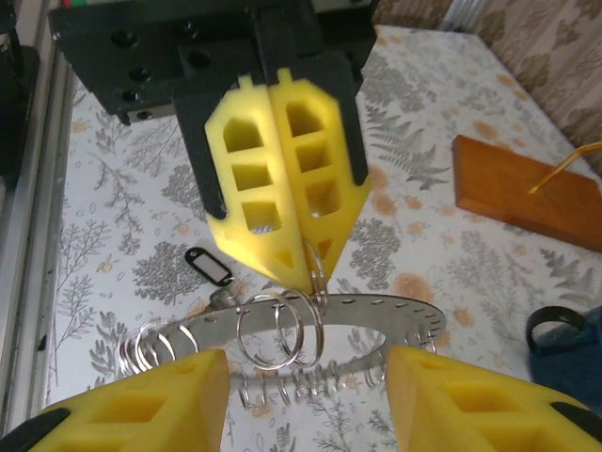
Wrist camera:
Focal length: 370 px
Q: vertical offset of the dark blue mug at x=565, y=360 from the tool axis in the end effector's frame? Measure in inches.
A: Down 6.1 inches.
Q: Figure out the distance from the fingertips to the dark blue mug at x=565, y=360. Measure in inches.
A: Roughly 12.1 inches.
